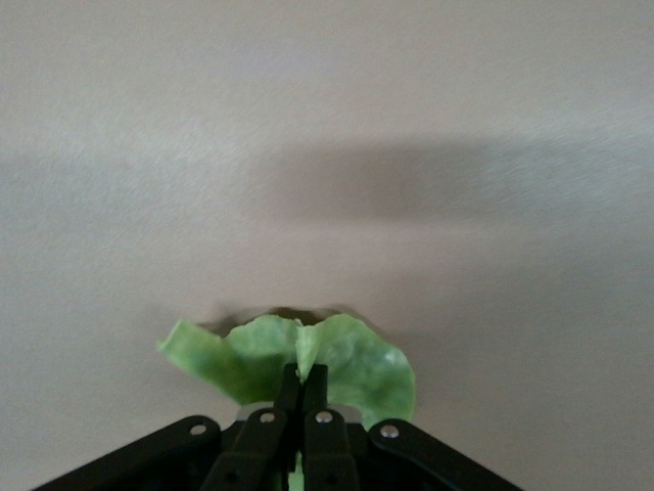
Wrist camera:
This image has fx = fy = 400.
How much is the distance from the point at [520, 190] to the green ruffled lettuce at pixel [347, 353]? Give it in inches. 3.8
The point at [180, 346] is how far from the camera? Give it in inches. 6.4
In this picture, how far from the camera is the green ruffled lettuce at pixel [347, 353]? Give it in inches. 6.3
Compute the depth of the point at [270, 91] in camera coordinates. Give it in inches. 6.0
